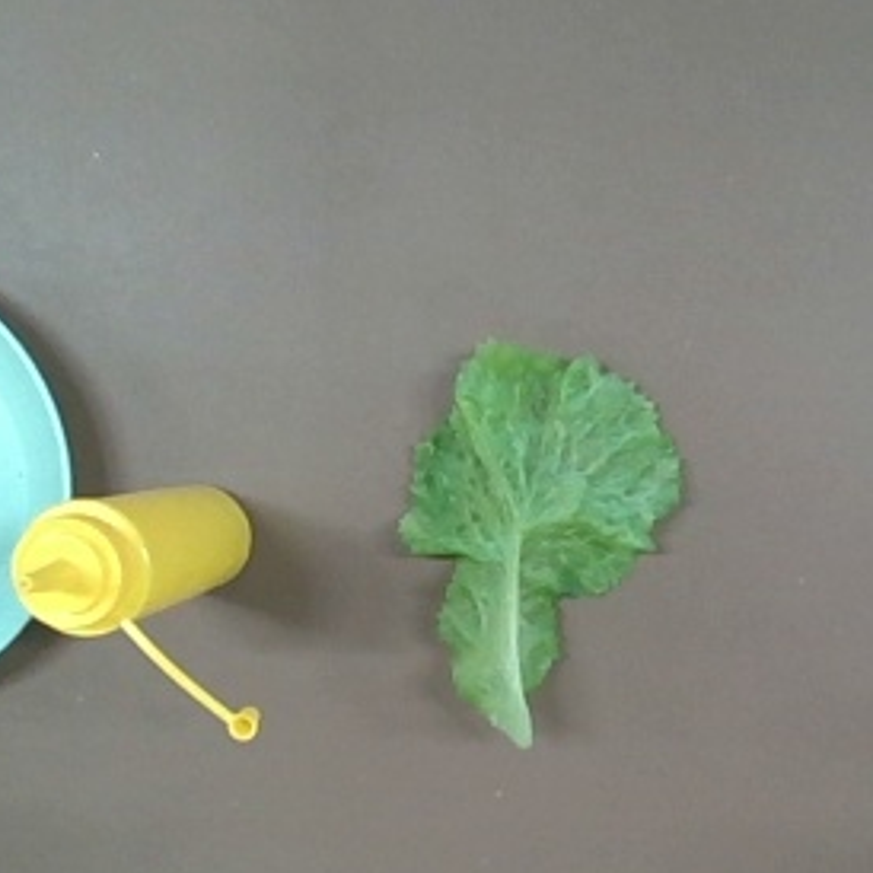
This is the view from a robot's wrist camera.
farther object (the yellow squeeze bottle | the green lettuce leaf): The green lettuce leaf.
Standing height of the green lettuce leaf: 35 mm.
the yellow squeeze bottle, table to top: 158 mm.
